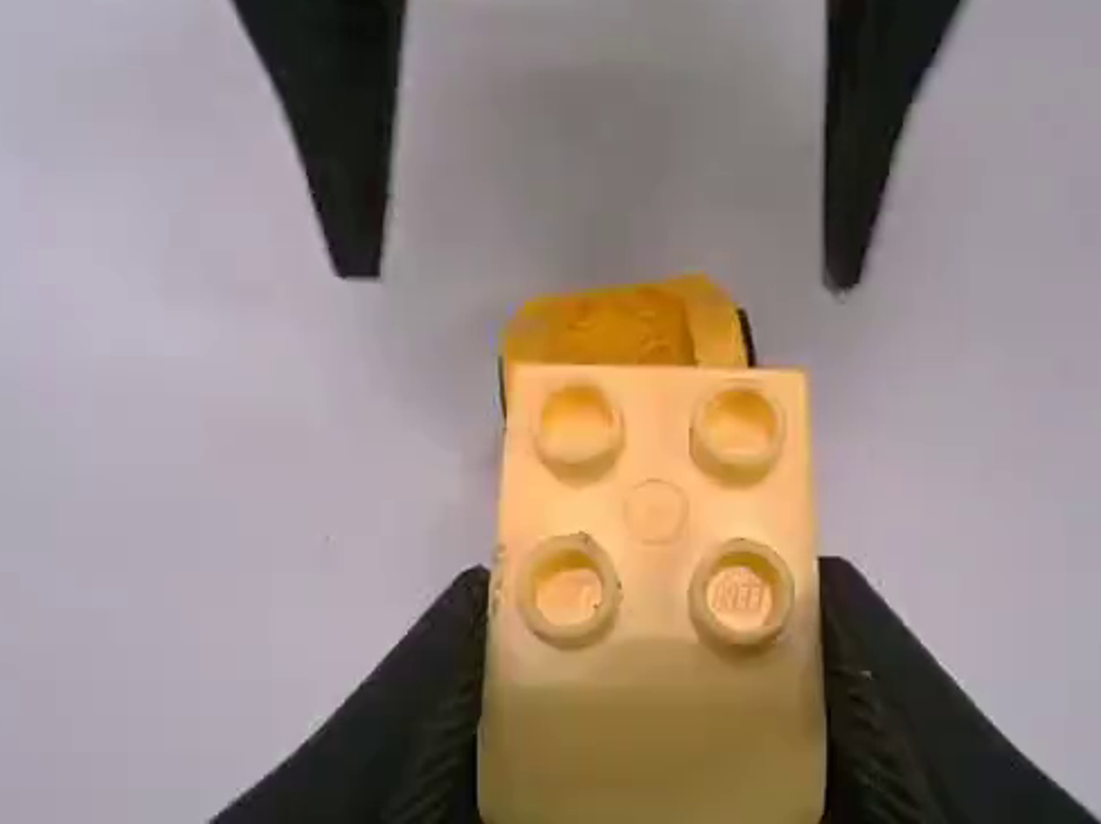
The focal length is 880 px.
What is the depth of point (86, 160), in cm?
28.0
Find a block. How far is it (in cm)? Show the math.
Position in the image: (656, 660)
Edges: (491, 593), (816, 593)
Size in the image = 816 - 491 = 325 px
Actual size ≈ 3.1 cm
Distance = focal length × actual size / size in the image = 880 × 3.1 / 325 = 8.4 cm
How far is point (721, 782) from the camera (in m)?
0.080
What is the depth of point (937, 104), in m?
0.267
